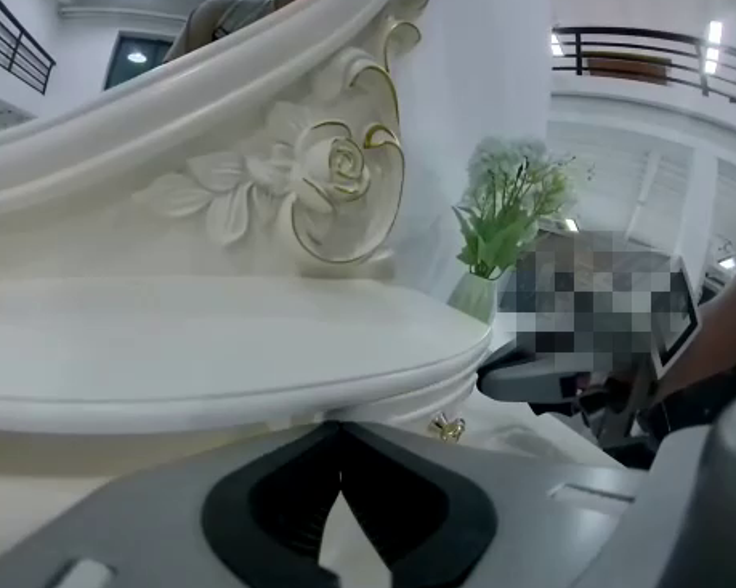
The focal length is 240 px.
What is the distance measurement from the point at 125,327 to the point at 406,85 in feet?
1.010

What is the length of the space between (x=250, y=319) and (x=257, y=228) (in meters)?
0.082

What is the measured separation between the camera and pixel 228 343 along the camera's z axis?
9.4 centimetres

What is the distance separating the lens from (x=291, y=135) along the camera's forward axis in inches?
6.13

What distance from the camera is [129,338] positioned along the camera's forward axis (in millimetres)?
87

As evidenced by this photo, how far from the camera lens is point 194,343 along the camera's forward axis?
3.93 inches

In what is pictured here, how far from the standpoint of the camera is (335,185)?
174 mm

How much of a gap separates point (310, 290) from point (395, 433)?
0.403 feet

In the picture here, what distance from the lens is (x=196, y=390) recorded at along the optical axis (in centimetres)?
6.5

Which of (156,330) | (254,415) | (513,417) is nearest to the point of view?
(254,415)

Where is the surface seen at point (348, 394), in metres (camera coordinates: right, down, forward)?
(-0.007, 0.041, 0.094)

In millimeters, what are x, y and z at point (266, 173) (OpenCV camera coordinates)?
(-71, -89, 157)

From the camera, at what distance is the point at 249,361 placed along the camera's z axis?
0.087m

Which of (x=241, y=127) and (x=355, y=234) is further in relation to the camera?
(x=355, y=234)

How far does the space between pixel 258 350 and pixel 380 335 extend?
2.80 inches

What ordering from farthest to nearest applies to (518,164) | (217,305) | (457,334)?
(518,164) → (457,334) → (217,305)

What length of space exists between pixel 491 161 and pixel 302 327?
230 millimetres

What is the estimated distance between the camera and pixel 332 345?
4.63 inches

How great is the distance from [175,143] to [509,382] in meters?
0.283

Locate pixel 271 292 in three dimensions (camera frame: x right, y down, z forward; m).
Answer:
(-0.068, -0.002, 0.162)

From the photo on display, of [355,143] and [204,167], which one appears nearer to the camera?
[204,167]

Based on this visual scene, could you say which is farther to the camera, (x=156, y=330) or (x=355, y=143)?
(x=355, y=143)

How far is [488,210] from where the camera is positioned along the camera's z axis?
254mm
